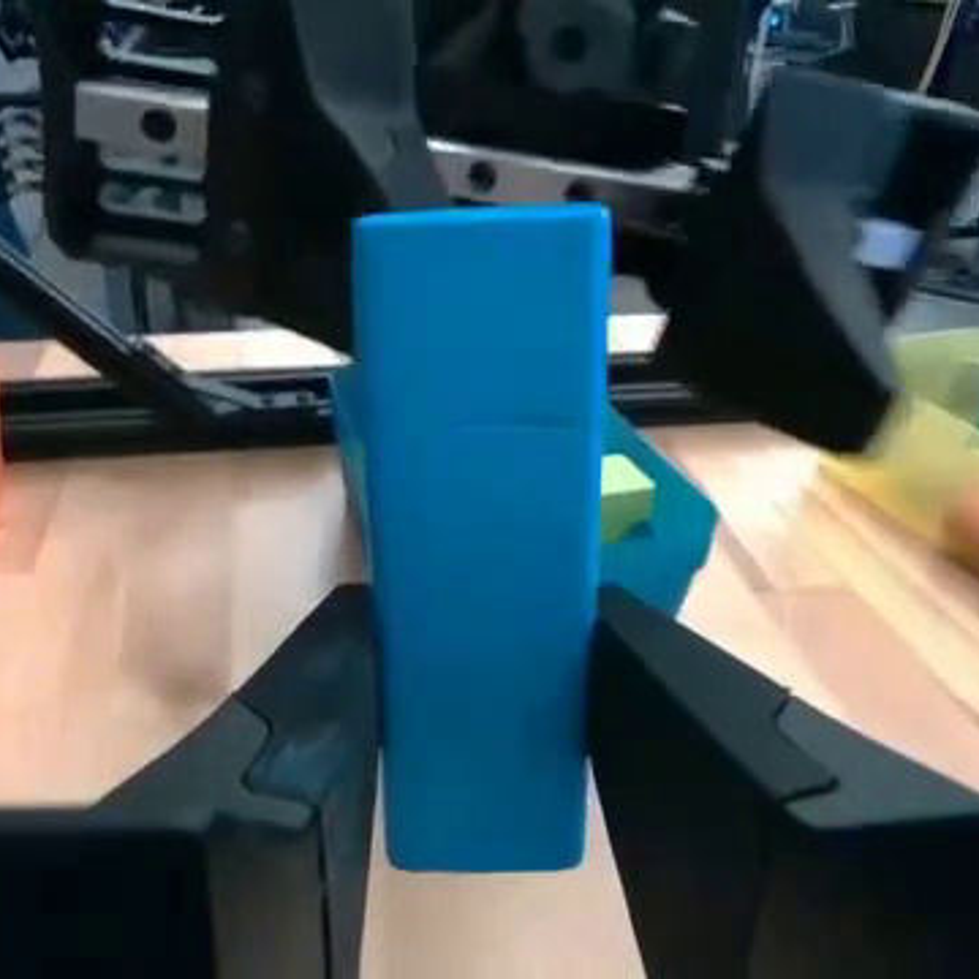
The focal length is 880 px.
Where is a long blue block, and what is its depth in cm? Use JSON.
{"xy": [479, 518], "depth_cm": 9.3}
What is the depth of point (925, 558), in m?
0.425
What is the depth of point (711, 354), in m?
0.165
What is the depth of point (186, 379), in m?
0.497
